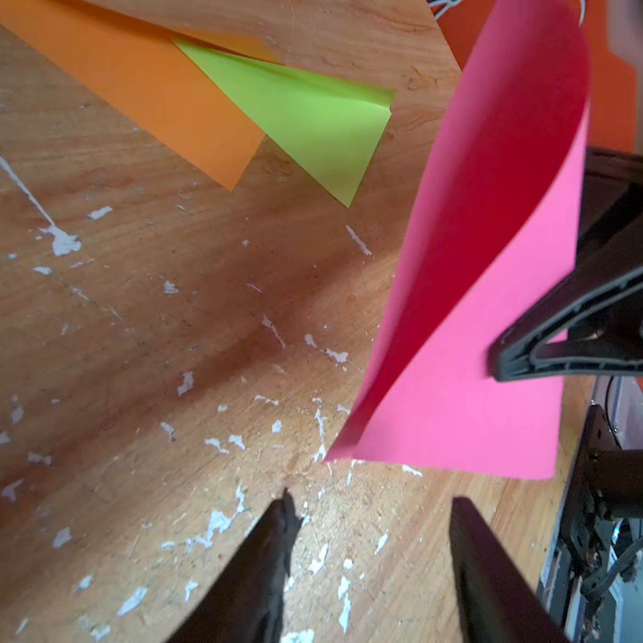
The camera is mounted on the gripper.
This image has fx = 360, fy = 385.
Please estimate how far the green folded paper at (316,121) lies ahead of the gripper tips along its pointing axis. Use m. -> It's 0.263 meters.
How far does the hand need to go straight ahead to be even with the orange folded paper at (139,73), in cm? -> About 18.0 centimeters.
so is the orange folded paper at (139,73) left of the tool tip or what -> Yes
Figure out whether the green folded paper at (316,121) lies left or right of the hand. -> left
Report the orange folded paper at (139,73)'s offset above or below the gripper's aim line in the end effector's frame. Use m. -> The gripper should go 0.110 meters up.
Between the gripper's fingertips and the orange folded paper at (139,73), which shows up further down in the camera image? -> In the camera image, the gripper's fingertips appear further down.
